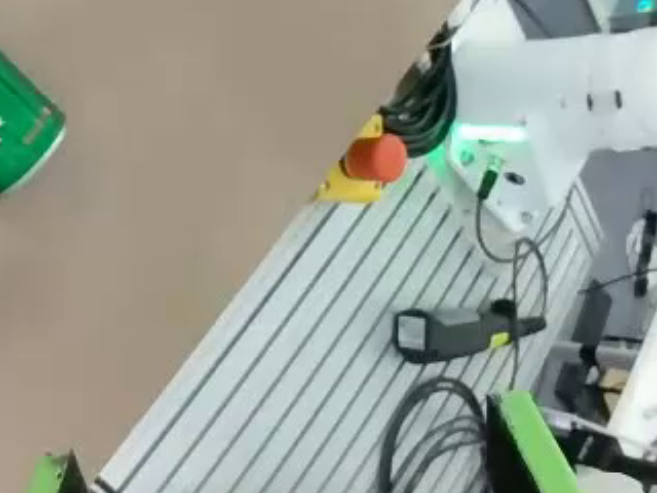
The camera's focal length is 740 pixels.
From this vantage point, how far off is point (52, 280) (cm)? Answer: 36.4
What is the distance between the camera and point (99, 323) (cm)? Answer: 38.4
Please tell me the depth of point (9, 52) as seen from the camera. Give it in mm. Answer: 337
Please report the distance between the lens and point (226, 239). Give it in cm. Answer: 43.7
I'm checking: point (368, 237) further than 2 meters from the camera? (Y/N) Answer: N
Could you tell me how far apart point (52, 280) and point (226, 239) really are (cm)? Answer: 11.2
